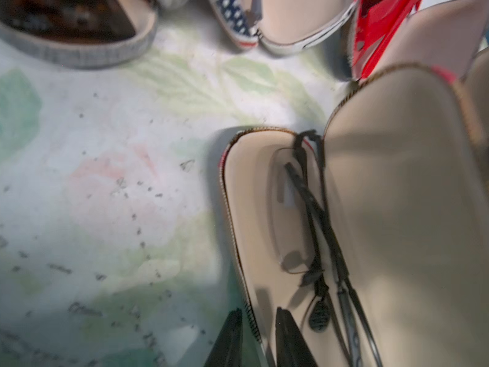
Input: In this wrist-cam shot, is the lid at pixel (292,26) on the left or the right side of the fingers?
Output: right
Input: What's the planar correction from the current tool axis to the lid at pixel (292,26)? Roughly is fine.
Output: right by 0.02 m, then up by 0.11 m
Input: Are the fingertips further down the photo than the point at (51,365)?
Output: no
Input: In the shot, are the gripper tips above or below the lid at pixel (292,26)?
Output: below
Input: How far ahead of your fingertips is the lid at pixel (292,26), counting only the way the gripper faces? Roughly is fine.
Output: 0.08 m
